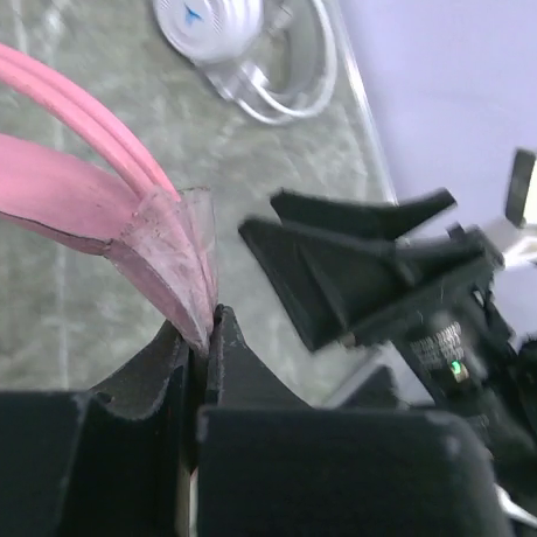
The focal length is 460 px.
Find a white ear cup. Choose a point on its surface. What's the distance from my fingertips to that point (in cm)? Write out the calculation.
Where the fingertips would meet: pixel (207, 314), depth ≈ 14.9 cm
White ear cup: pixel (208, 16), depth ≈ 36.6 cm
Forward = object depth − fingertip depth = 36.6 − 14.9 = 21.7 cm
Right of the fingertips ≈ -0.8 cm
Down from the fingertips ≈ -21.3 cm
Distance = √(forward² + right² + down²) = √(21.7² + (-0.8)² + (-21.3)²) = 30.4 cm
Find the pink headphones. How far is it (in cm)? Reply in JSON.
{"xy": [153, 230], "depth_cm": 10.6}
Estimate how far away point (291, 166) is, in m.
0.51
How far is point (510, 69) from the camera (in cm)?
52.3
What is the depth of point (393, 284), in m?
0.23
